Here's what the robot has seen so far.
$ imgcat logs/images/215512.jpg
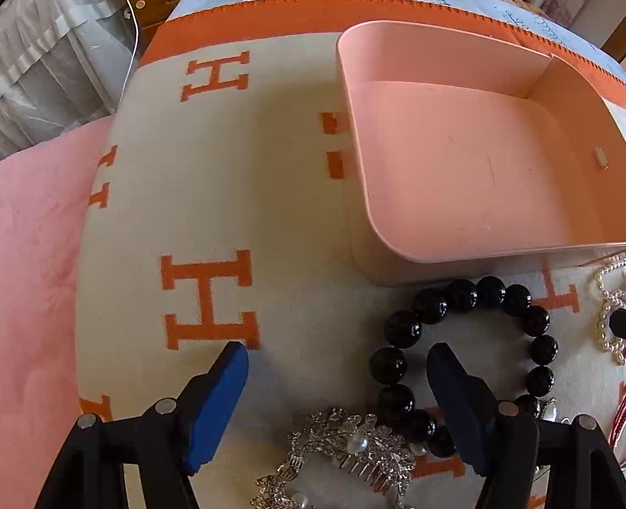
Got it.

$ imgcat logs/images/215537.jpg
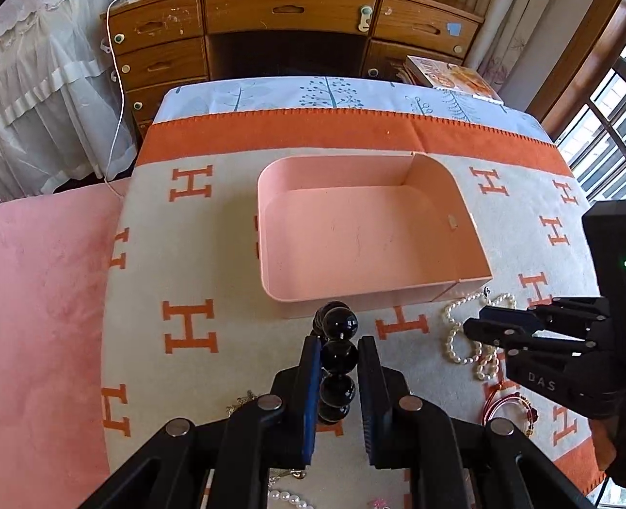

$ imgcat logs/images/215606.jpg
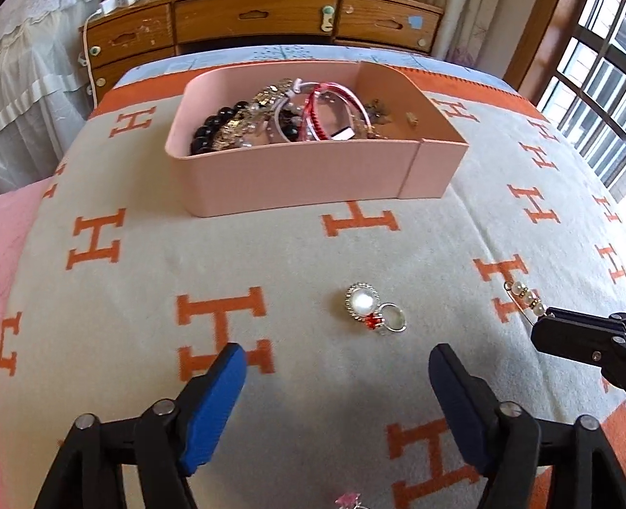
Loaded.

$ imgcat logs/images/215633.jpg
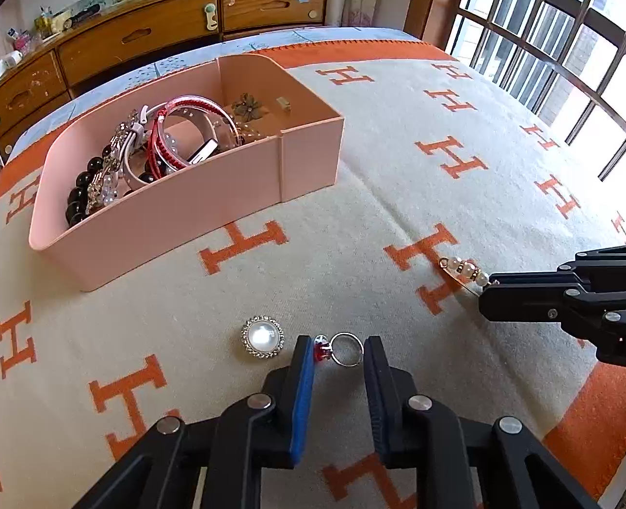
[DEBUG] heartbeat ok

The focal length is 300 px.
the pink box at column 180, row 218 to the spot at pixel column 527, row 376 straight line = 201 mm
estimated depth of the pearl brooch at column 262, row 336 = 127 mm
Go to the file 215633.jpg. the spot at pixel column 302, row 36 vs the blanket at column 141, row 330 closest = the blanket at column 141, row 330
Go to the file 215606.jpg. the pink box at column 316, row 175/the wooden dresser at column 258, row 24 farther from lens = the wooden dresser
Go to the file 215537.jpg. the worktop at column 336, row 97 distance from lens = 370 mm
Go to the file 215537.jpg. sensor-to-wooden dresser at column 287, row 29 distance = 706 mm
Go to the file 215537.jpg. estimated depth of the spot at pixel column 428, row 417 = 66 mm
